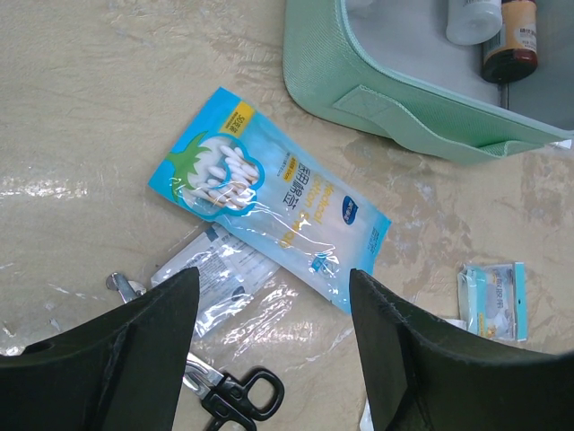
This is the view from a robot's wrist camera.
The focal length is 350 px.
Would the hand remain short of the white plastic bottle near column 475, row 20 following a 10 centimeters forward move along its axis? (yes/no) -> Yes.
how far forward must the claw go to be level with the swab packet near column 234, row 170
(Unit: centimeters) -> 9.6 centimeters.
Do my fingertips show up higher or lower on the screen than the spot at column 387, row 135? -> Lower.
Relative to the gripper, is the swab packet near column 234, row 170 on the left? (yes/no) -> Yes.
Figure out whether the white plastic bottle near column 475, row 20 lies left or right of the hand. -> Right.
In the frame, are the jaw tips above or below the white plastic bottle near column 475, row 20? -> Below.
